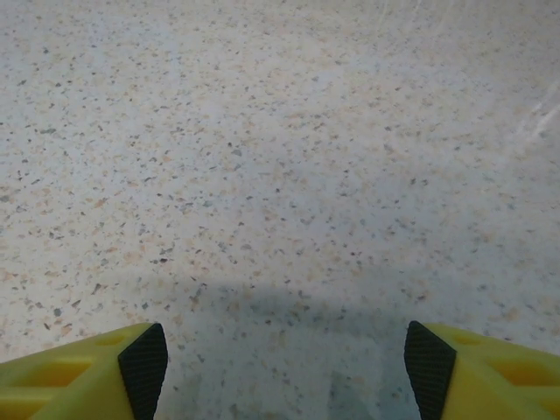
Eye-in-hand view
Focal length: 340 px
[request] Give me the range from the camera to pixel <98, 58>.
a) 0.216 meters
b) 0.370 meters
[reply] a
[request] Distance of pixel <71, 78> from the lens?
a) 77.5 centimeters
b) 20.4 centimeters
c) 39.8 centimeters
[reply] b
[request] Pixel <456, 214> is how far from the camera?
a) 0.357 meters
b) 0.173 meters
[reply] b
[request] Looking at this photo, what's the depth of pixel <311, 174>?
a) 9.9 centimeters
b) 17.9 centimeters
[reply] b
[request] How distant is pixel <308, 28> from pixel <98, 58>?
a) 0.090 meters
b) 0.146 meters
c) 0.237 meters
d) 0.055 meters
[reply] b
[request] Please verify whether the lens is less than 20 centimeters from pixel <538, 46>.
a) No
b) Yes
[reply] a
